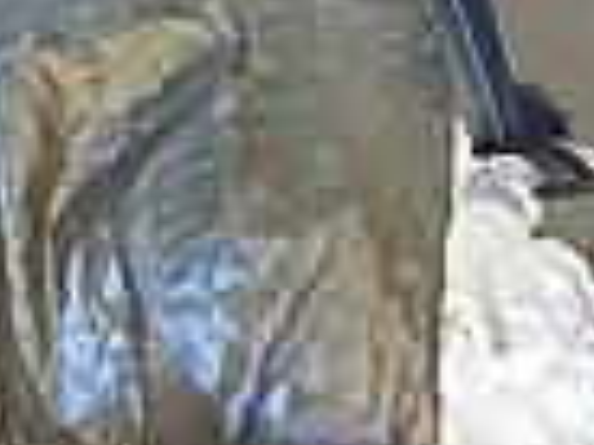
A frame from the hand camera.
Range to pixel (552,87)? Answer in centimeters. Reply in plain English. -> From the look of it, pixel (552,87) is 49.6 centimeters from the camera.
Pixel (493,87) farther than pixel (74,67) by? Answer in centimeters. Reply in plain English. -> Pixel (493,87) is farther from the camera than pixel (74,67) by 34.8 centimeters.
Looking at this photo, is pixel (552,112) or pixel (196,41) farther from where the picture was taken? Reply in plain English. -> When pixel (552,112) and pixel (196,41) are compared by camera distance, the farther is pixel (552,112).
